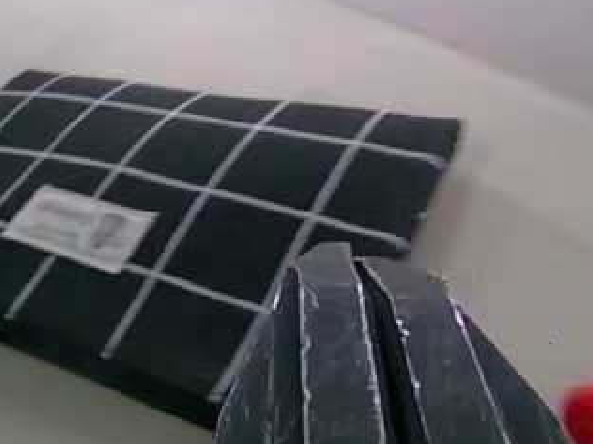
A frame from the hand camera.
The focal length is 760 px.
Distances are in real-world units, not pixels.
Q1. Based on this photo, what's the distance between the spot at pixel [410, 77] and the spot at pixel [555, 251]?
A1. 10.2 centimetres.

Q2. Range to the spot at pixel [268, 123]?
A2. 26.5 centimetres.

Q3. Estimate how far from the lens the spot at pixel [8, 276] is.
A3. 24.6 centimetres.

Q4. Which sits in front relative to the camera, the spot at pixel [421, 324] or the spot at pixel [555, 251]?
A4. The spot at pixel [421, 324].

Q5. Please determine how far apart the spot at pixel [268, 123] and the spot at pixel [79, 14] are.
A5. 18.7 centimetres.

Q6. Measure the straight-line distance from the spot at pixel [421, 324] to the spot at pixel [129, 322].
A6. 16.0 centimetres.

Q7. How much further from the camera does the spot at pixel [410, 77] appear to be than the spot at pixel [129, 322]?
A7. 6.8 centimetres.

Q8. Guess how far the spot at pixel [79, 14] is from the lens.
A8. 39.9 centimetres.

